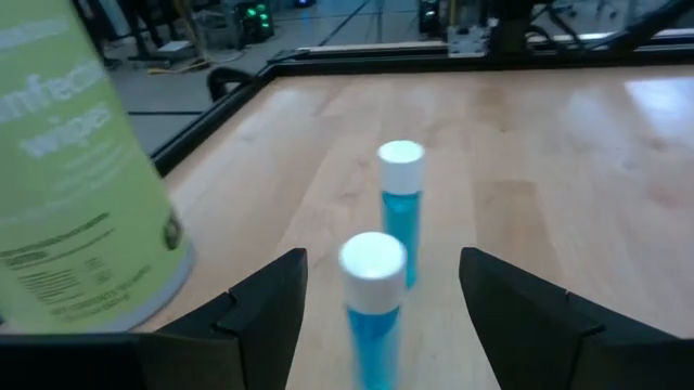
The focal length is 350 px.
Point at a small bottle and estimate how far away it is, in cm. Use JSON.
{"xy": [372, 254], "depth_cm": 12.2}
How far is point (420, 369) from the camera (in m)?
0.177
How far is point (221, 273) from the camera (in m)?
0.245
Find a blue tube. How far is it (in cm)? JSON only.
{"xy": [401, 205], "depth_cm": 18.3}
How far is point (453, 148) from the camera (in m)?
0.349
